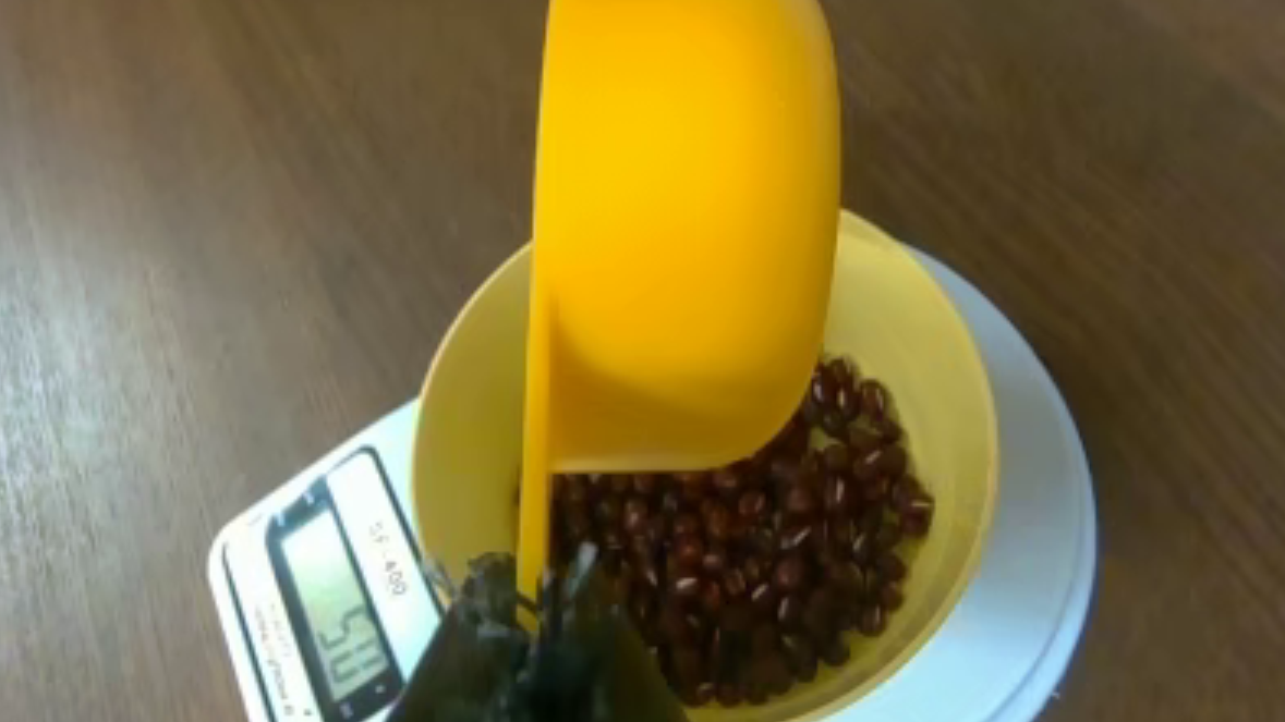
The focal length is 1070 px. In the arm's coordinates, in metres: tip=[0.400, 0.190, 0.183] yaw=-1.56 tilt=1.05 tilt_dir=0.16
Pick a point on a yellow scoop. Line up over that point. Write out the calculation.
Yellow scoop: at (691, 194)
Going straight down, the gripper lands: below the image
Gap right in the image ≈ 0.016 m
Gap up in the image ≈ 0.033 m
Image right, in the arm's axes = (cos(yaw), sin(yaw)) = (cos(-1.56), sin(-1.56)) = (0.011, -1.000)
Image up, in the arm's axes = (-sin(yaw), cos(yaw)) = (1.000, 0.011)
Move = gap right × image right + gap up × image up = 0.016 × (0.011, -1.000) + 0.033 × (1.000, 0.011) = (0.033, -0.016) m
Target = tip + move = (0.400, 0.190) + (0.033, -0.016) = (0.433, 0.174) m
Distance to move = √(0.033² + (-0.016)²) = 0.037 m
Already lined up (within 0.02 m)? 0.037 ≥ 0.02, so no
